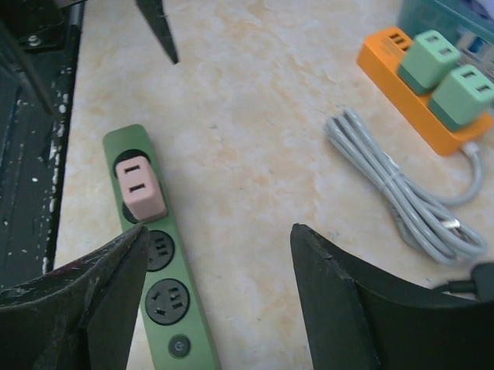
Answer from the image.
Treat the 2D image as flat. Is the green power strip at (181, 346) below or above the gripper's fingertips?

In the 2D image, the green power strip at (181, 346) is below the gripper's fingertips.

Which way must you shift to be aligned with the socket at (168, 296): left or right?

I'd say left.

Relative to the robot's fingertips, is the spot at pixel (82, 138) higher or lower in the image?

In the image, the spot at pixel (82, 138) appears higher than the robot's fingertips.

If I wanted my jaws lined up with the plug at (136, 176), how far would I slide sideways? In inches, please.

Probably 2.8 in to the left.

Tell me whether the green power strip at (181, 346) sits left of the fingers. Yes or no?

Yes

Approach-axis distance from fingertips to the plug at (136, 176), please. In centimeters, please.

Roughly 9.6 cm.

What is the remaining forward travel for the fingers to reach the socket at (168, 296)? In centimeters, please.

That'd be 2.6 cm.

